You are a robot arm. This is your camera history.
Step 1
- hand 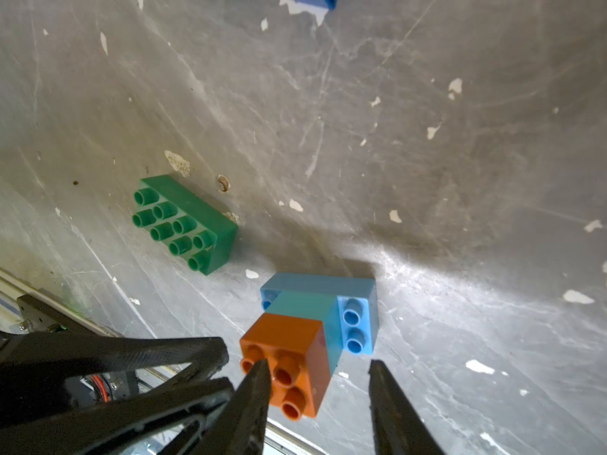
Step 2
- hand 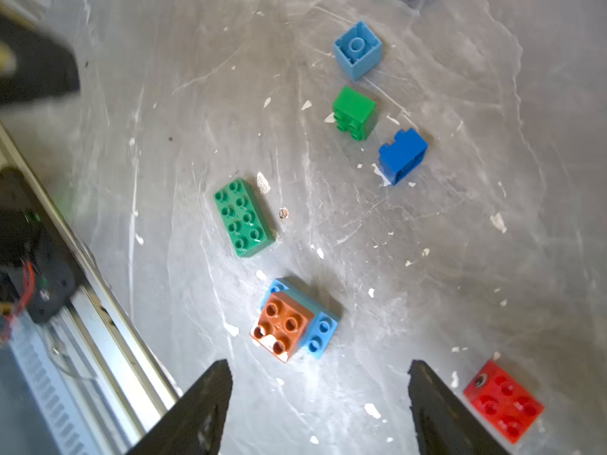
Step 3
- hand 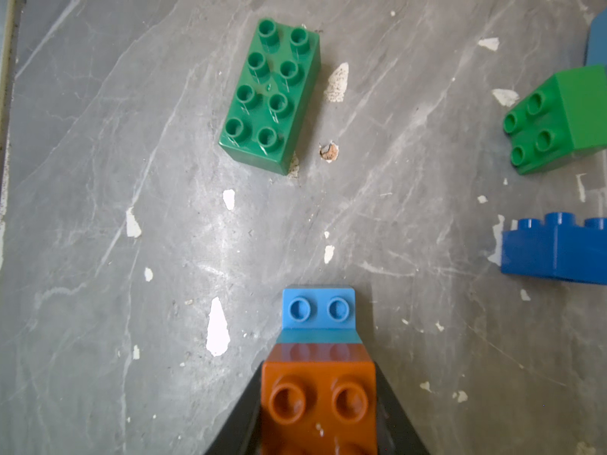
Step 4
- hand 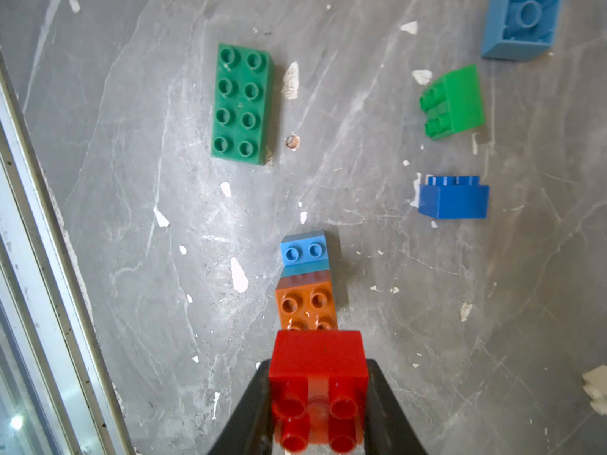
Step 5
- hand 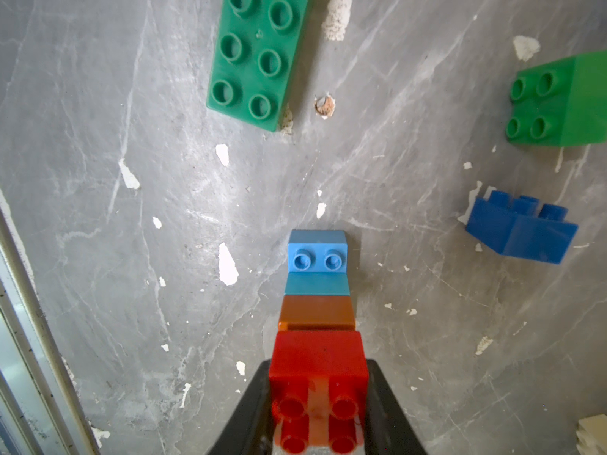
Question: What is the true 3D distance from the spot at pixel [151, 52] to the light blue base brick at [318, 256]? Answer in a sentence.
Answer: I get 12.4cm.

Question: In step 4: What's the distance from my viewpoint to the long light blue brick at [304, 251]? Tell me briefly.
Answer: Somewhere near 17.6cm.

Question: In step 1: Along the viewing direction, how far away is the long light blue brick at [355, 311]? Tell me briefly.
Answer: About 12.3cm from the camera.

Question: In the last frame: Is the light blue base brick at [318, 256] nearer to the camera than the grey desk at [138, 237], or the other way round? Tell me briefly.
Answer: the light blue base brick

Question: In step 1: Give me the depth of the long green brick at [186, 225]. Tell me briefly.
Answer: 16.1cm from the camera.

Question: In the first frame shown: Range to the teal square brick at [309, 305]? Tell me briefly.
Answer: 12.6cm or so.

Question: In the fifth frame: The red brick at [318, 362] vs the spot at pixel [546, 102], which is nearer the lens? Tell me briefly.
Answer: The red brick at [318, 362], by the look of it.

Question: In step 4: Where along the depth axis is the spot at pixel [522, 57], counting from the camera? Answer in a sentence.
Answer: It's roughly 16.1cm from the lens.

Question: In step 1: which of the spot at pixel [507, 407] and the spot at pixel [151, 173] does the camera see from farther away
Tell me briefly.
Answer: the spot at pixel [151, 173]

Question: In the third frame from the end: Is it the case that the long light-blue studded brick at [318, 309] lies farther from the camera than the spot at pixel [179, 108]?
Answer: No.

